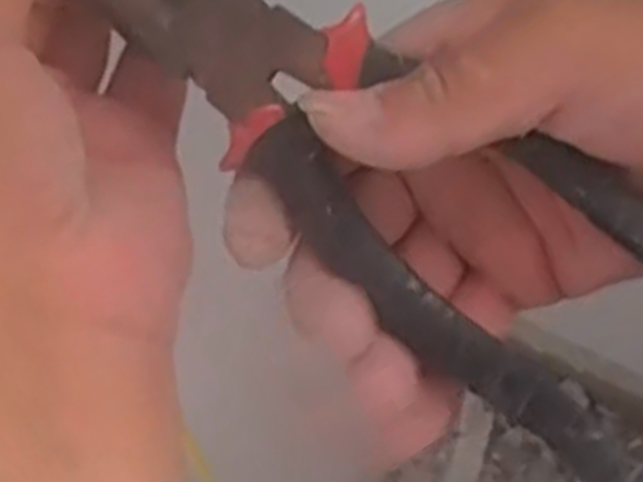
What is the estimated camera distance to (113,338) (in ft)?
0.782

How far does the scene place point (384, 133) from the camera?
25.2 centimetres

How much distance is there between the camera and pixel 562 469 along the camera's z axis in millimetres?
860

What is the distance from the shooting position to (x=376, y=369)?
27.1 cm

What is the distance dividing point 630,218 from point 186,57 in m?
0.115

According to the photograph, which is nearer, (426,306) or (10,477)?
(10,477)

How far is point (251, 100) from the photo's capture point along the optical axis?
10.91 inches

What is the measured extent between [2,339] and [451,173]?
0.125 metres

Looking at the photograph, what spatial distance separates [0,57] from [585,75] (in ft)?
0.412

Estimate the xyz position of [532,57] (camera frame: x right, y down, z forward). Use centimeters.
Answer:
(4.7, -4.1, 24.8)

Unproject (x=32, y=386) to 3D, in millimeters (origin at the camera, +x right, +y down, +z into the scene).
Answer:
(-57, 29, 226)

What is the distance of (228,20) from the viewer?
27.6 centimetres

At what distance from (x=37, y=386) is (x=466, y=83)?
11.2 cm

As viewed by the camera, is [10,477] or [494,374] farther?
[494,374]

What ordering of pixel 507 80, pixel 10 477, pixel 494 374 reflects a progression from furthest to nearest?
pixel 494 374, pixel 507 80, pixel 10 477

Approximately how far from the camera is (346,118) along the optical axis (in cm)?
25.1

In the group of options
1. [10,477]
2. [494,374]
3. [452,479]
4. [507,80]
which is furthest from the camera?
[452,479]

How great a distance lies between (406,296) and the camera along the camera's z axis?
27.6 centimetres

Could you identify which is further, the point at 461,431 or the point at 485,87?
the point at 461,431

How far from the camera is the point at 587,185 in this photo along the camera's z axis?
27.0cm

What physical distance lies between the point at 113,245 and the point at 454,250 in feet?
0.318

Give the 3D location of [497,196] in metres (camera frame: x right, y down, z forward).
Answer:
(0.047, -0.012, 0.295)

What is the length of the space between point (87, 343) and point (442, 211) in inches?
4.13
